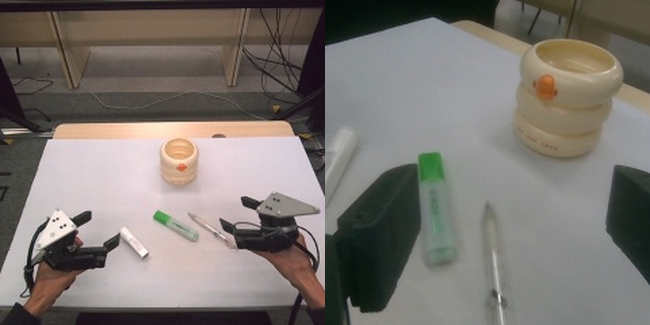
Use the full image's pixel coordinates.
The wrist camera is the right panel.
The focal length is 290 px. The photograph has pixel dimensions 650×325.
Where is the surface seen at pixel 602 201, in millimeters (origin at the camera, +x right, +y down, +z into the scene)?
(111, 38, 285)

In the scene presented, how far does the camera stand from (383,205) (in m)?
0.073

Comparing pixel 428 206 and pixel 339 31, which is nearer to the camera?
pixel 428 206

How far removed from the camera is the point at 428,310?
8.02 inches

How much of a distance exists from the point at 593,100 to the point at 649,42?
1.520m

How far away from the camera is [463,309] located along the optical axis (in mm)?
206

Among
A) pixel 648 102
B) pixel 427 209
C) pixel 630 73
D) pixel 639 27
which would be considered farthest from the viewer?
pixel 630 73

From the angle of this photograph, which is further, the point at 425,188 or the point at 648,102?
the point at 648,102

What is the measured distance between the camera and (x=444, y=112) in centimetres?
37.7

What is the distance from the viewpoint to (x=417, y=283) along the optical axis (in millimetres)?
217

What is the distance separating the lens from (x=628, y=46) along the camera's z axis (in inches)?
89.61

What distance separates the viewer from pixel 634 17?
1480 millimetres

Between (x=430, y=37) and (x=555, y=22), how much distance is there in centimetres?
235.2

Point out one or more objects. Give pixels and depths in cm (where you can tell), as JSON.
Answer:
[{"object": "white tube", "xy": [328, 165], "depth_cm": 27.1}, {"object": "clear pen", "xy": [495, 261]}, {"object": "cream ringed pen holder", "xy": [569, 95], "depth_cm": 26.7}, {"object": "green-capped highlighter", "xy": [437, 203], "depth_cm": 25.4}]

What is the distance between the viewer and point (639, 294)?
221 millimetres

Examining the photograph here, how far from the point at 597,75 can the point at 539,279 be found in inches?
7.25

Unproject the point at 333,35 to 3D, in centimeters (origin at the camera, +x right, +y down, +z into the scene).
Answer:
(-40.4, -33.3, 76.7)
